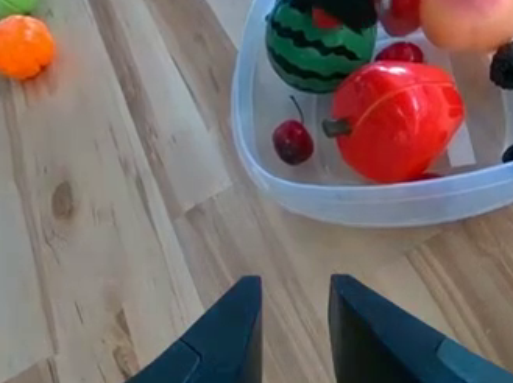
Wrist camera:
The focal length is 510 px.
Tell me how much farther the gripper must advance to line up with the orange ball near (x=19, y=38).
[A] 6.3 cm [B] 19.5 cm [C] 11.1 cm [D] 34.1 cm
[D]
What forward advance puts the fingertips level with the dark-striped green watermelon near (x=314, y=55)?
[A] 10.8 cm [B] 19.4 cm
[B]
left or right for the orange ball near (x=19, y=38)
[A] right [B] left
[B]
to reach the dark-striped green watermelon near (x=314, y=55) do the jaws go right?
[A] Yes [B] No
[A]
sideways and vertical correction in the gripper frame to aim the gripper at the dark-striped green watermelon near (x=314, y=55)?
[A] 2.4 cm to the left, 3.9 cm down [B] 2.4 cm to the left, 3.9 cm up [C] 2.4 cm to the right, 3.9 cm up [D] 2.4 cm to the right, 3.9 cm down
[C]
